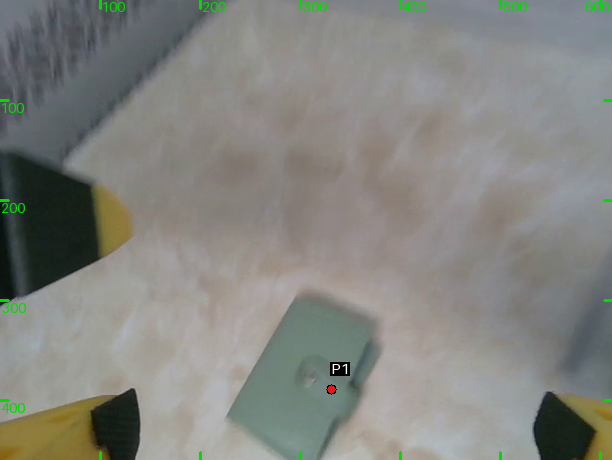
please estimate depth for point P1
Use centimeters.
30.6 centimeters

